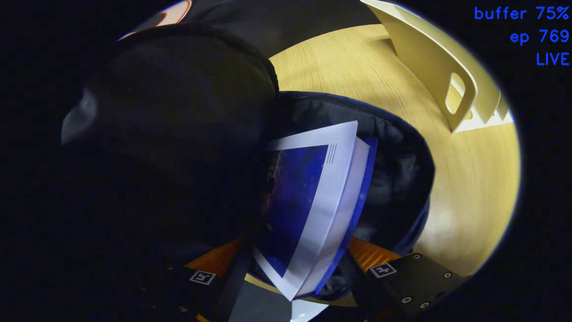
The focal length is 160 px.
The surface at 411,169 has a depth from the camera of 15.6 cm.
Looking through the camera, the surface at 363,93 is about 25.1 cm away.
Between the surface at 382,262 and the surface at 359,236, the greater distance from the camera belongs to the surface at 359,236.
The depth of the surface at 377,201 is 17.5 cm.
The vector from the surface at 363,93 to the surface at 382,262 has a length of 30.1 cm.
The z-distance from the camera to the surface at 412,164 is 15.5 cm.
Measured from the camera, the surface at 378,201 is 17.4 cm away.
